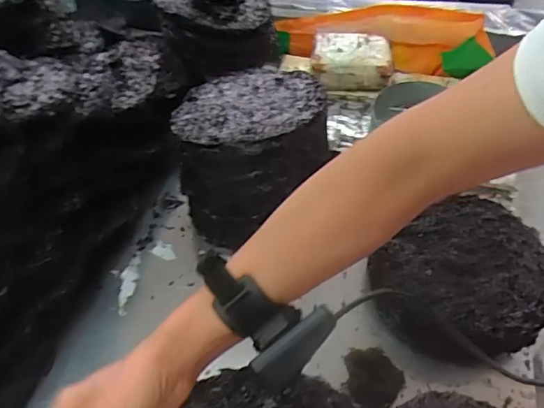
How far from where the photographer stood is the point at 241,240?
66.5 centimetres

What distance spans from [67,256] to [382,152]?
438mm

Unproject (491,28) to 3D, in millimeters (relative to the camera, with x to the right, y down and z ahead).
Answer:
(430, -345, 968)

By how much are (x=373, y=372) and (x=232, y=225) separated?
0.252 metres

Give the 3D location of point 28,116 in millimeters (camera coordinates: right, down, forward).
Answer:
(-259, -93, 526)

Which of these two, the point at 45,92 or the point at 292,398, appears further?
the point at 45,92

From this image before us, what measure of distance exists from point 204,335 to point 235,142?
287mm

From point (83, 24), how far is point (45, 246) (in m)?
0.548

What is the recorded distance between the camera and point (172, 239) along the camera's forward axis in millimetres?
708

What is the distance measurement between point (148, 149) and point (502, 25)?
75.1cm

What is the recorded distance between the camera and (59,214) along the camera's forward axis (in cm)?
58.4

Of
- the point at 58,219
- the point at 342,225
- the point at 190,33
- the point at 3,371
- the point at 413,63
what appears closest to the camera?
the point at 342,225

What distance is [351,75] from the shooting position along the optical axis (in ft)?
2.886

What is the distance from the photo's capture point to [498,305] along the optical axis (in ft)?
1.853

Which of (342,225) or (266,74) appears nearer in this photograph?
(342,225)

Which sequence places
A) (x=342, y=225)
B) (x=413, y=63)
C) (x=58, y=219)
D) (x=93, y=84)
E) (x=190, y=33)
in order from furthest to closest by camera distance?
(x=413, y=63) → (x=190, y=33) → (x=93, y=84) → (x=58, y=219) → (x=342, y=225)

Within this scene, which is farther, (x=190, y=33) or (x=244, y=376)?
(x=190, y=33)

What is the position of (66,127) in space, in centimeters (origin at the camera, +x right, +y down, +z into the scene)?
(-24.7, -9.2, 59.4)

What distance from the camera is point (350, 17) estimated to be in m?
0.959

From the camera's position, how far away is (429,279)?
0.584 metres

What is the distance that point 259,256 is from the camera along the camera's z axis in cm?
34.0

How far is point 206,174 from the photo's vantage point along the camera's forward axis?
61.7 centimetres

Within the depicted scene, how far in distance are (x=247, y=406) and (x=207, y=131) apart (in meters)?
0.328
